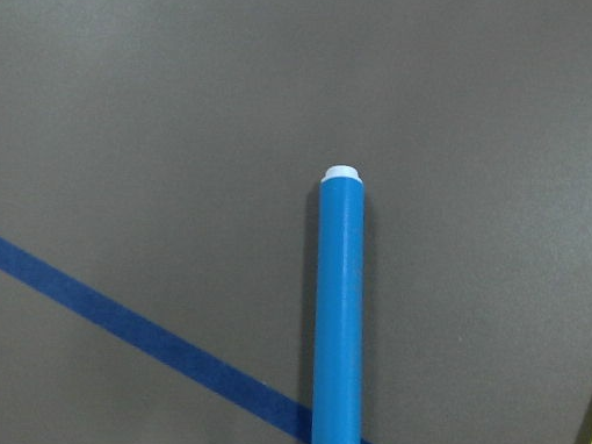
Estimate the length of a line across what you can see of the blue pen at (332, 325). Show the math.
Actual size ~ 1.5 cm
Edge pixels: (316, 325), (361, 326)
Size in pixels = sqrt((361 - 316)**2 + (326 - 325)**2) = 45 px
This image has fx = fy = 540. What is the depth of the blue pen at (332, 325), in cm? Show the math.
Depth = focal length * actual size / size in pixels = 540 * 1.5 / 45 = 18.0 cm
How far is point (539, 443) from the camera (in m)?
0.17
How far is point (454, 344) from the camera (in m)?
0.18
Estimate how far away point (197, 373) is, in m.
0.18
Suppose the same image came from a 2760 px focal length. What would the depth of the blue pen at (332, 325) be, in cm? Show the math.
Depth = focal length * actual size / size in pixels = 2760 * 1.5 / 45 = 92.0 cm
